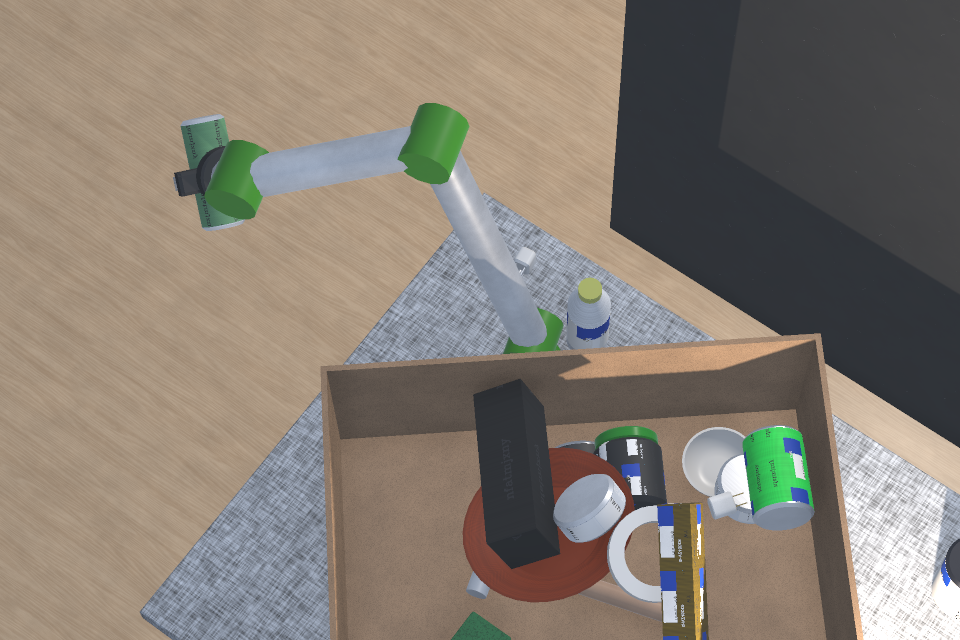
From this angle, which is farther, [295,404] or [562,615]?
[295,404]

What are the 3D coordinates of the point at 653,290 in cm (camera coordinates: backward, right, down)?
(-369.4, 28.6, -4.9)

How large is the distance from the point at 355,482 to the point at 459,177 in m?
0.540

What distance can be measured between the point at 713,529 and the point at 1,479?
4.279 feet

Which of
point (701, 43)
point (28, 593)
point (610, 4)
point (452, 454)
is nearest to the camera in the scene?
point (452, 454)

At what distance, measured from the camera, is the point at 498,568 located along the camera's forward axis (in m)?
2.681

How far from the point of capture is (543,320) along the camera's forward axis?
9.195 ft

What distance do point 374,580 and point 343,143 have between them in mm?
622

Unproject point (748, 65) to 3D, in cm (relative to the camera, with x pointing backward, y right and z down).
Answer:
(-305.1, 36.6, -34.7)

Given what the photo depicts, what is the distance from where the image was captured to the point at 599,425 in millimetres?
2872

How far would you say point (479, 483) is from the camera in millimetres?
2842

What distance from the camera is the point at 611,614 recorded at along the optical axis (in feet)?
9.072

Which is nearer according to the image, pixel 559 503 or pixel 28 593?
pixel 559 503

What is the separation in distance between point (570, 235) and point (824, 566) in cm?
113.9

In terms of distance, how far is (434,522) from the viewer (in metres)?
2.821

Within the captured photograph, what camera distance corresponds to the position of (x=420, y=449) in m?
2.863

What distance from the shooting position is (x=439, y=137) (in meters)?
2.412
